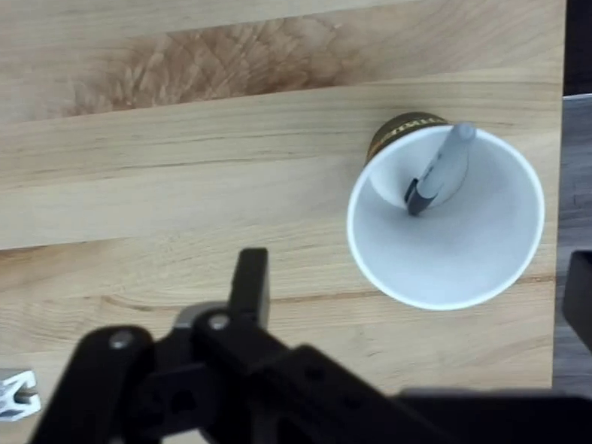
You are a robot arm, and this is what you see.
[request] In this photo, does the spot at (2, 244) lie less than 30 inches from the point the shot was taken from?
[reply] yes
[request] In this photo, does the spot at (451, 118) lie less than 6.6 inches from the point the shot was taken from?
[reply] no
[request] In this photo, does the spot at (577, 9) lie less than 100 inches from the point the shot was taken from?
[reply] yes
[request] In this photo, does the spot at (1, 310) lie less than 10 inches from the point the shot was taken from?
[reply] no
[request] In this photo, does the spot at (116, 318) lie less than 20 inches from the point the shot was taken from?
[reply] yes
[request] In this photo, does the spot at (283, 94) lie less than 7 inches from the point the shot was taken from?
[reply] no
